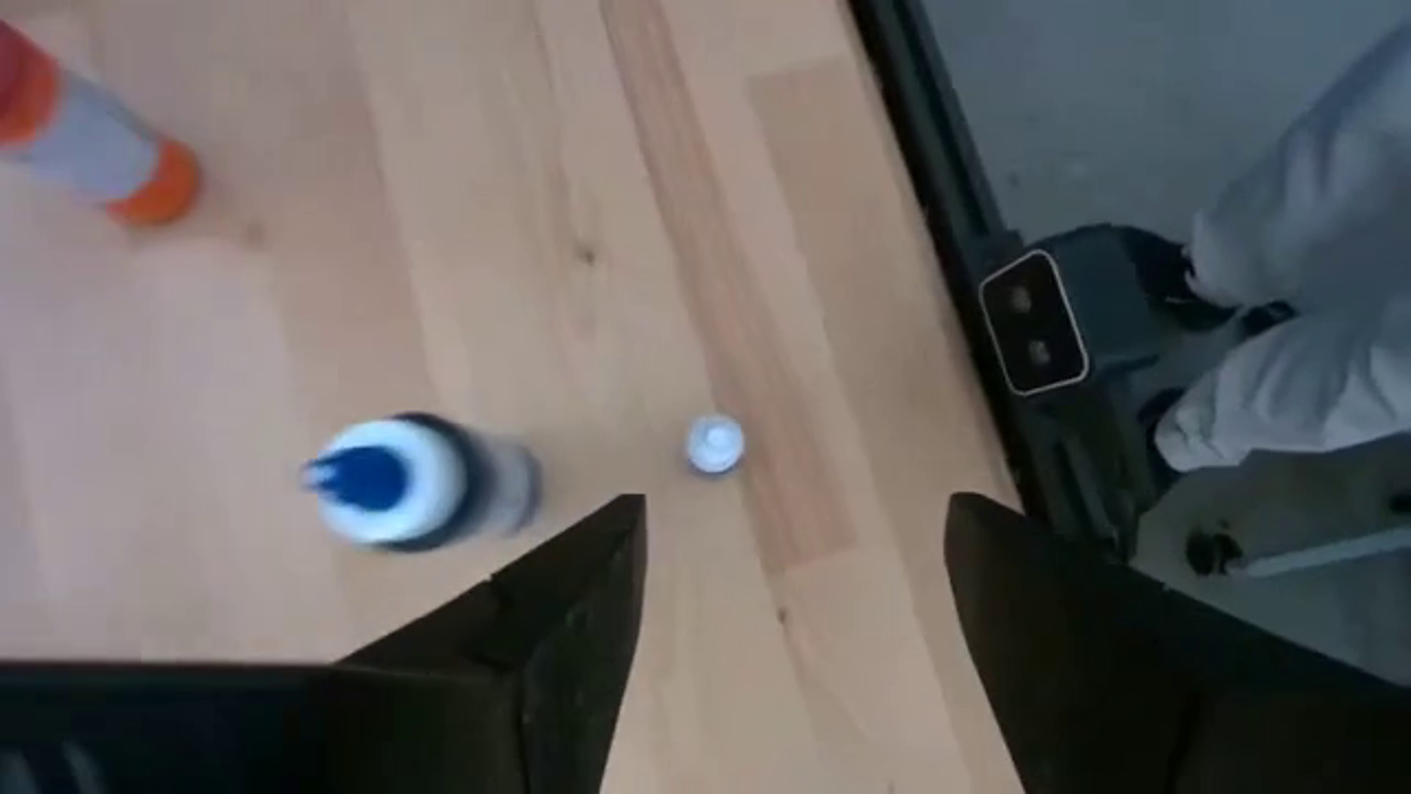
Question: Looking at the picture, what's the actual width of the tiny whitish bottle @ (711, 444)? No need to be exact.
Answer: 2 centimetres.

Question: Please identify which of the blue-capped bottle @ (413, 484) and the tiny whitish bottle @ (711, 444) is nearest the camera.
Answer: The blue-capped bottle.

Question: Please estimate how far the blue-capped bottle @ (413, 484) lies from the tiny whitish bottle @ (711, 444). No need to be exact.
Answer: 9 centimetres.

